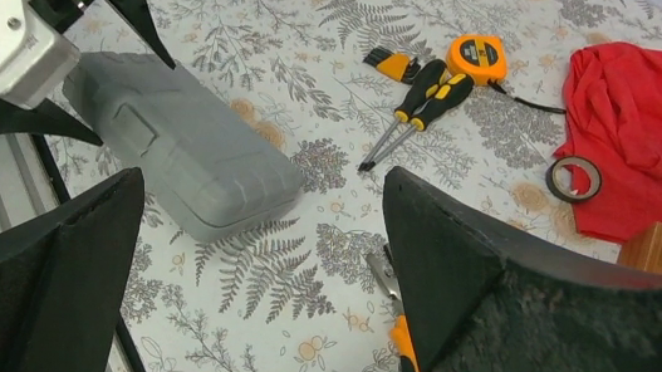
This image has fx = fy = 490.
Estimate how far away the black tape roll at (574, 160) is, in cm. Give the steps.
Actual span ≈ 4.5 cm
Edge pixels: (556, 197), (591, 162)
Span in pixels = √((591 - 556)² + (197 - 162)²) = 49 px
Distance = focal length × actual span / span in pixels = 490 × 4.5 / 49 = 45.0 cm
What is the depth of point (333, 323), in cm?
37.8
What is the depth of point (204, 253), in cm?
41.0
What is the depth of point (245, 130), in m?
0.423
